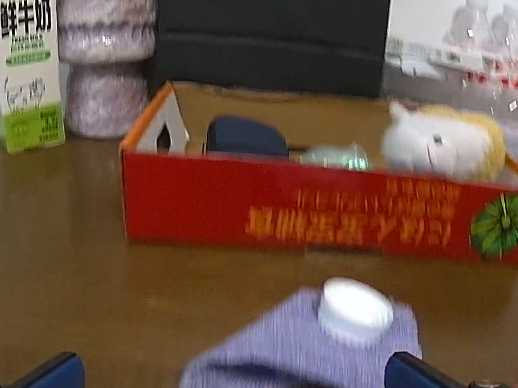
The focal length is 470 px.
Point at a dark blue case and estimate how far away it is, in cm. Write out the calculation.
Location: (244, 134)
Opposite edges: (206, 134), (285, 140)
Size in pixels = √((285 - 206)² + (140 - 134)²) = 79 px
Real size ≈ 7.1 cm
Distance from the camera = focal length × real size / size in pixels = 470 × 7.1 / 79 = 42.2 cm
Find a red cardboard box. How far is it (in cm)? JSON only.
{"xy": [333, 216], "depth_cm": 32.5}
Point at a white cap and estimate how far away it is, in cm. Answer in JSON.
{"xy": [355, 308], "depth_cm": 24.2}
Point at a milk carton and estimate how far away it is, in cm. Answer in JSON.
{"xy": [23, 49], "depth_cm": 44.4}
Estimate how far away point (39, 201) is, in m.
0.391
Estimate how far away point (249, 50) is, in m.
0.489
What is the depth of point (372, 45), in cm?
47.7
